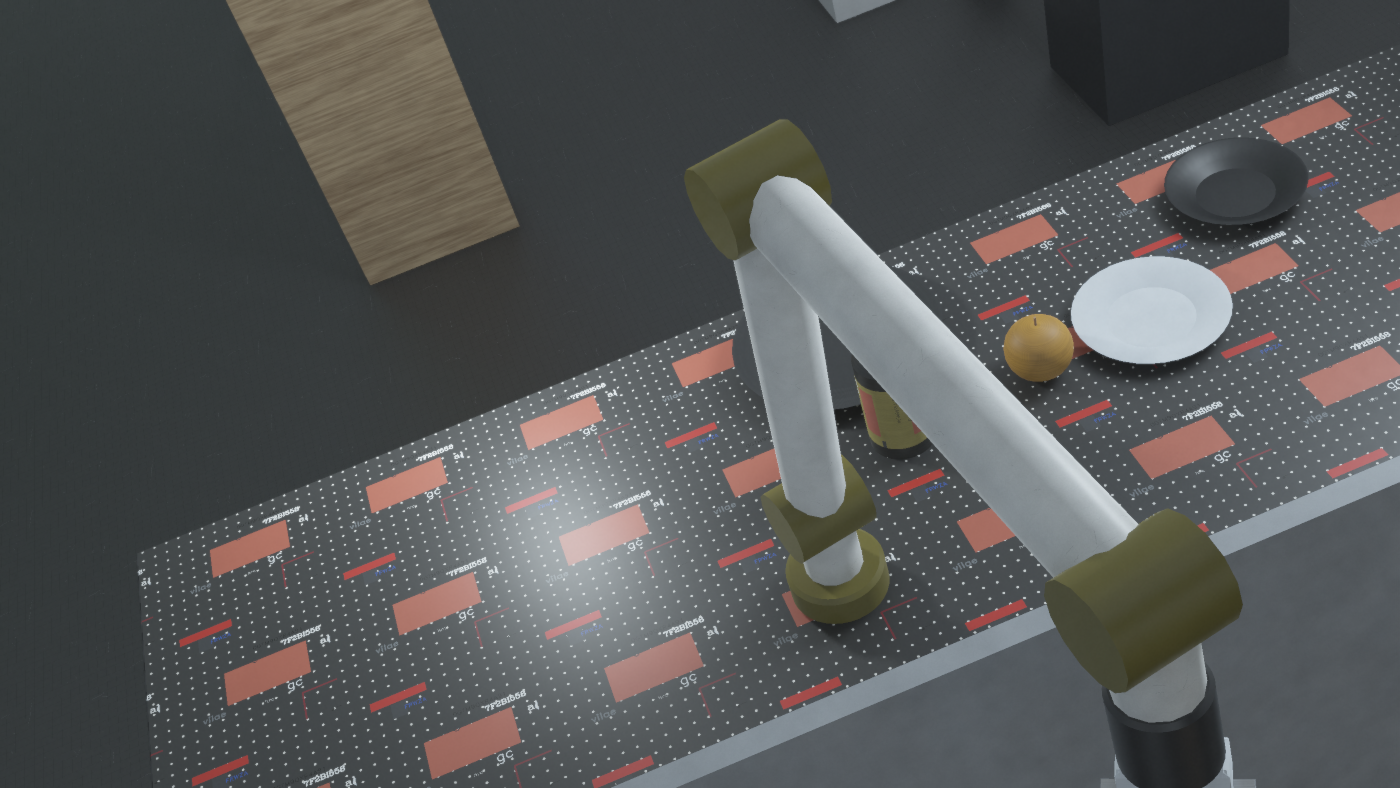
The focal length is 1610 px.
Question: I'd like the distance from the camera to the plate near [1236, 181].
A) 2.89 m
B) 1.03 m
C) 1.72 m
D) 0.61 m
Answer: C

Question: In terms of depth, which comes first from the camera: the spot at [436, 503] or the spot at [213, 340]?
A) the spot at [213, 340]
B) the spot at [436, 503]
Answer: B

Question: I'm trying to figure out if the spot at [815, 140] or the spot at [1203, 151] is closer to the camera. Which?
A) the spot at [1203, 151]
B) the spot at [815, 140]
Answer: A

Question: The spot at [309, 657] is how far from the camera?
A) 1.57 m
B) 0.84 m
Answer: A

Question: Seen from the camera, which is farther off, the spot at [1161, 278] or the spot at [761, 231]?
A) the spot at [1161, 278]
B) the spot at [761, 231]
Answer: A

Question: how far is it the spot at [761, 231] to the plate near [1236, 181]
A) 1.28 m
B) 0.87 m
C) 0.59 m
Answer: B

